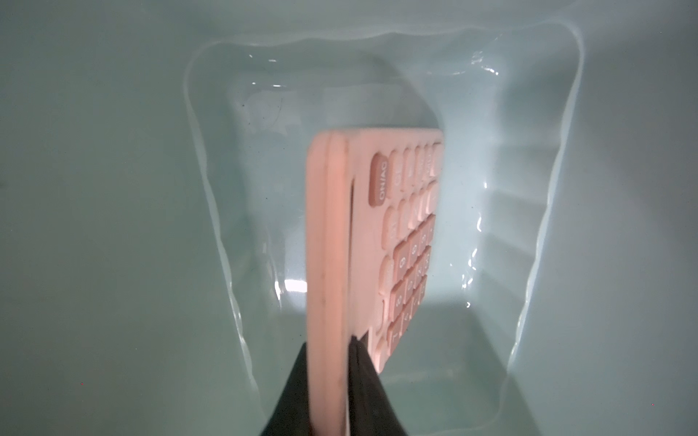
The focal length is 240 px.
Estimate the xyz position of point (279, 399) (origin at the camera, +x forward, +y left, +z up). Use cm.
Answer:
(6.5, 1.5, -4.6)

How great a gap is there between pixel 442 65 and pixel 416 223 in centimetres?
9.2

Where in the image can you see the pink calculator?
(362, 234)

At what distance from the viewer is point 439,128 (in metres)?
0.159

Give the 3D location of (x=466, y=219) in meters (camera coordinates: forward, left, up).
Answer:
(0.181, -0.098, -0.003)

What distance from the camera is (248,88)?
145mm

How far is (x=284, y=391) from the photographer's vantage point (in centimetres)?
6.8

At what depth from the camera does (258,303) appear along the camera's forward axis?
0.631 feet

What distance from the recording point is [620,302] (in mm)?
114

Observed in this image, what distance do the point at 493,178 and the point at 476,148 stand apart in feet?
0.084

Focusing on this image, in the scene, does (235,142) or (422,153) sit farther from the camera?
(235,142)

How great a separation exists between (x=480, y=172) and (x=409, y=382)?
18.5cm

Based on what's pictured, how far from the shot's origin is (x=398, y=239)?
11.0 cm

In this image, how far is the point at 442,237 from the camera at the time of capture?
0.185m

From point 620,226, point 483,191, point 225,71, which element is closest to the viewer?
point 620,226

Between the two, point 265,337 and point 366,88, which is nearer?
point 366,88

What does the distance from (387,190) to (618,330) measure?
5.22 inches

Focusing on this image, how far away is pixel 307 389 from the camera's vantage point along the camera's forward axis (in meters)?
0.068
